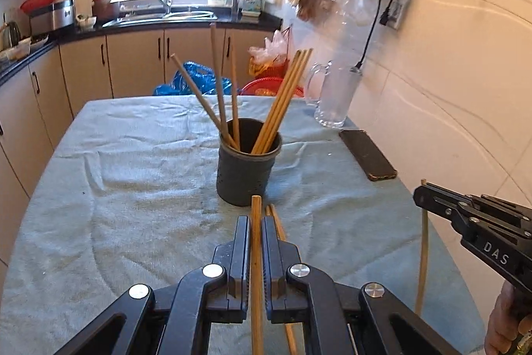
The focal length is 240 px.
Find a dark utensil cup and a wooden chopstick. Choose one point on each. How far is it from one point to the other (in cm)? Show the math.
Dark utensil cup: at (242, 173), depth ≈ 30.0 cm
Wooden chopstick: at (229, 139), depth ≈ 29.5 cm
Difference in the image plane ≈ 4.5 cm
Depth difference = 30.0 - 29.5 = 0.5 cm
Straight-line distance = √(difference in the image plane² + depth difference²) = √(4.5² + 0.5²) = 4.5 cm
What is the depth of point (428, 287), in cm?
25.6
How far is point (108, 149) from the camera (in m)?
0.388
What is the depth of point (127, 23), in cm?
115.6
